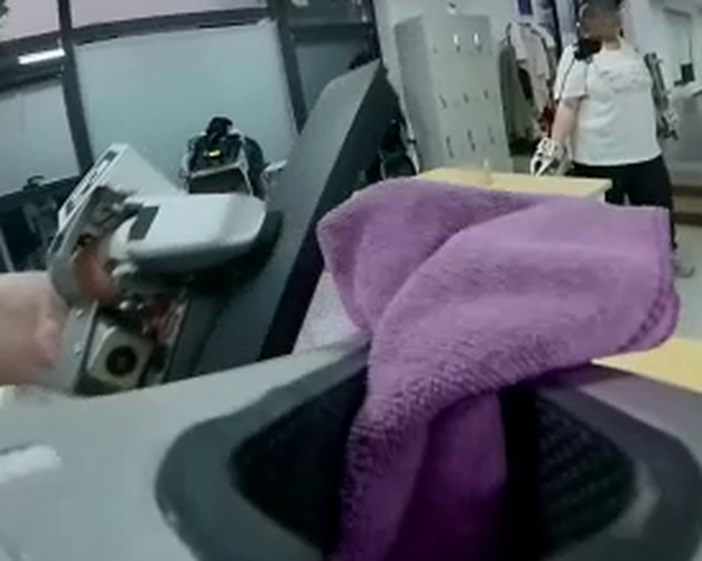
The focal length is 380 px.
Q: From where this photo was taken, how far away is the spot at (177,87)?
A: 263.7 centimeters
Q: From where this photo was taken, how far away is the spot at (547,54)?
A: 345.0 centimeters
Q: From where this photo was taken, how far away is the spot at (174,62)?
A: 256.4 centimeters
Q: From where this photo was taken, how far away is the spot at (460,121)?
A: 298.1 centimeters
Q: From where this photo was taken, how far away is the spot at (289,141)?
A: 314.8 centimeters
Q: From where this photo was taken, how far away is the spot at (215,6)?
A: 253.0 centimeters
